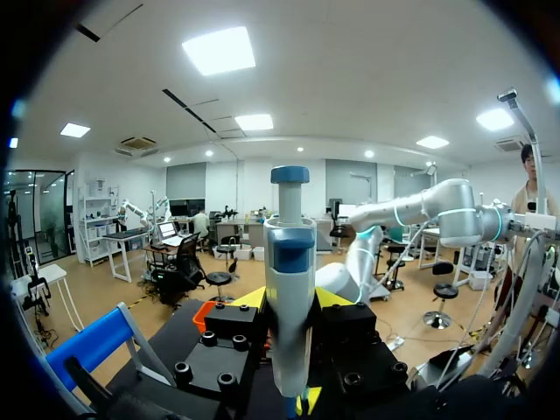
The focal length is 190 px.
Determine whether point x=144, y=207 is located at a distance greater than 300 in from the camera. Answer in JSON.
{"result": false}
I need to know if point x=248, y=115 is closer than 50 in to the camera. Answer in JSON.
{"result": false}
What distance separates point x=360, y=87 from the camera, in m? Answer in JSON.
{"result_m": 1.691}
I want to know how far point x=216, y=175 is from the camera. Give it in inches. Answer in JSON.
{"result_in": 208.1}
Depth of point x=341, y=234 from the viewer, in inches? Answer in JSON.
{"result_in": 172.2}
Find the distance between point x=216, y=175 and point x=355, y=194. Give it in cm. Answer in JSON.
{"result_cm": 428.5}
